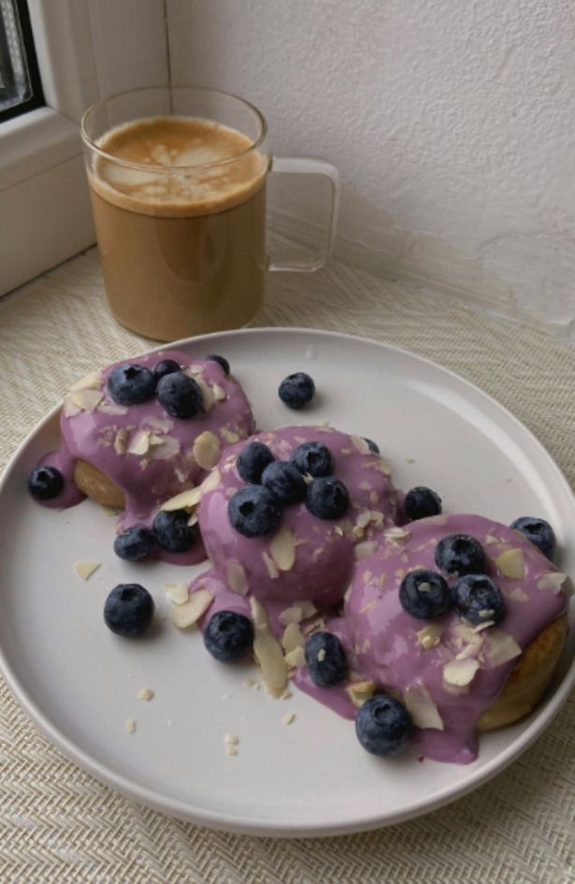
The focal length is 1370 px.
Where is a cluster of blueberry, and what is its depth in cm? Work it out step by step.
Position in the image: (284, 487)
Opposite edges: (229, 500), (338, 479)
Apparent size = sqrt((338 - 229)**2 + (500 - 479)**2) = 111 px
True size ~ 3.4 cm
Distance = focal length * true size / apparent size = 1370 * 3.4 / 111 = 42.0 cm
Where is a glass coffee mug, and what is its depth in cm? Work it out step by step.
Position in the image: (186, 208)
Opposite edges: (167, 86), (203, 333)
Apparent size = sqrt((203 - 167)**2 + (333 - 86)**2) = 250 px
True size ~ 9.7 cm
Distance = focal length * true size / apparent size = 1370 * 9.7 / 250 = 53.2 cm
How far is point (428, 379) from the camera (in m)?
0.513
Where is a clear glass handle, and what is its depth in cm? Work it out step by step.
Position in the image: (330, 212)
Opposite edges: (309, 156), (314, 269)
Apparent size = sqrt((314 - 309)**2 + (269 - 156)**2) = 113 px
True size ~ 4.6 cm
Distance = focal length * true size / apparent size = 1370 * 4.6 / 113 = 55.8 cm
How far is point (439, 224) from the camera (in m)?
0.574
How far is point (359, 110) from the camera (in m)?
0.562
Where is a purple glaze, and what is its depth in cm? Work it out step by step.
Position in the image: (399, 630)
Opposite edges: (416, 747), (478, 515)
Apparent size = sqrt((478 - 416)**2 + (747 - 515)**2) = 240 px
True size ~ 7.0 cm
Distance = focal length * true size / apparent size = 1370 * 7.0 / 240 = 40.0 cm
